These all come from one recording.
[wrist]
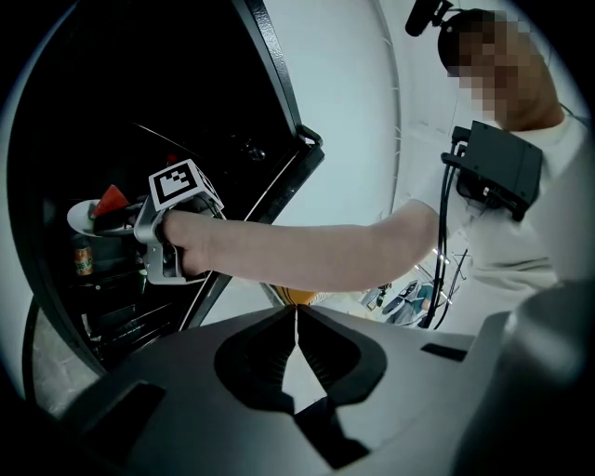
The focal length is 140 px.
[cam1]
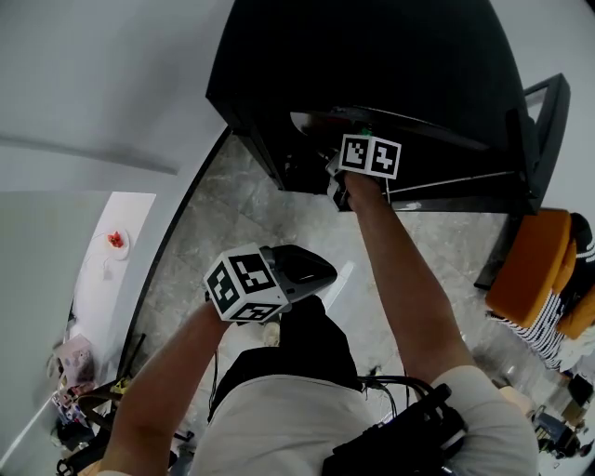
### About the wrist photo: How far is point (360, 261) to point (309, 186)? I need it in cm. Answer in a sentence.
The straight-line distance between point (360, 261) and point (309, 186) is 115.5 cm.

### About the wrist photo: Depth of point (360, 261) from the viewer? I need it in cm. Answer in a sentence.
The distance between the camera and point (360, 261) comes out to 15.7 cm.

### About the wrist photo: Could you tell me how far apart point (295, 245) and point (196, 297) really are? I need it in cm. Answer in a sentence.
A straight line from point (295, 245) to point (196, 297) would be 38.1 cm long.

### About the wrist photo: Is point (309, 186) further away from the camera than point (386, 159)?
no

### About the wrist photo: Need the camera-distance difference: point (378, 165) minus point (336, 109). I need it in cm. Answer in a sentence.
The front-to-back separation from point (336, 109) back to point (378, 165) is 81.2 cm.

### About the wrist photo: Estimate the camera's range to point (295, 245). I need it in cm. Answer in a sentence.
Relative to the camera, point (295, 245) sits at a depth of 15.6 cm.

